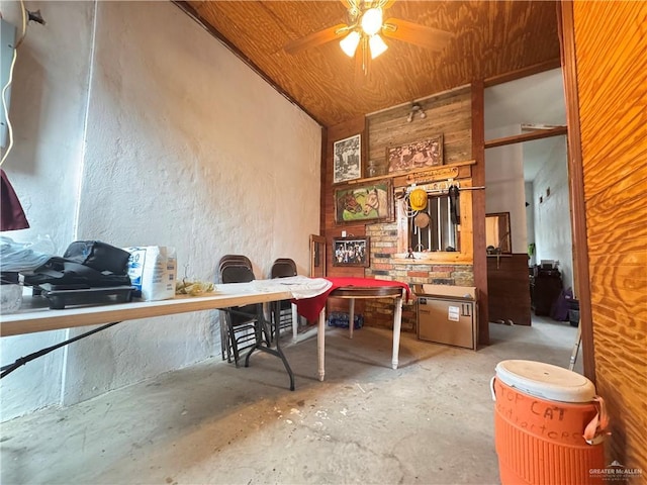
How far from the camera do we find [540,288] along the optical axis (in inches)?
205

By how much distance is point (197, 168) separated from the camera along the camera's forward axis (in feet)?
8.23

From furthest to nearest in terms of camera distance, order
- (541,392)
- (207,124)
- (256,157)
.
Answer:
(256,157), (207,124), (541,392)

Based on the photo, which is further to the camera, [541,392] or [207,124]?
[207,124]

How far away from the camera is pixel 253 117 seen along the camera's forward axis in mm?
3207

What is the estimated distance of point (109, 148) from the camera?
1.88m

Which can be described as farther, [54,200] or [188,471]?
[54,200]

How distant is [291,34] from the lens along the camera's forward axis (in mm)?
2795

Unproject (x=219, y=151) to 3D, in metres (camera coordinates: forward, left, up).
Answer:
(2.75, 1.14, 1.01)

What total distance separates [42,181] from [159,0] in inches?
76.5

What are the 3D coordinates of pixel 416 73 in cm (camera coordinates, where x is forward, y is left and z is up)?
(332, -123, 226)

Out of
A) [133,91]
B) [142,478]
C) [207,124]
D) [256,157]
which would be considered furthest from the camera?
[256,157]

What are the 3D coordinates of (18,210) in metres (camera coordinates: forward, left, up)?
(1.25, 1.53, 0.16)

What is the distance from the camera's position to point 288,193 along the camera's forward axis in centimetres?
377

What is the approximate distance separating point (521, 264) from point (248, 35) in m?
5.36

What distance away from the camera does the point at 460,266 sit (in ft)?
11.1

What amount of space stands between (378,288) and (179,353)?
1.90 metres

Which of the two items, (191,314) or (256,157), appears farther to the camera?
(256,157)

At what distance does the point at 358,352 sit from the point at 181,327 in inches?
71.7

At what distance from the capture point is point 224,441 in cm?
135

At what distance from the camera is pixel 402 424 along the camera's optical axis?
1.51 meters

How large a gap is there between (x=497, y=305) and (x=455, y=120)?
329 cm

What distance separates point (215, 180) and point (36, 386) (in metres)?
2.04
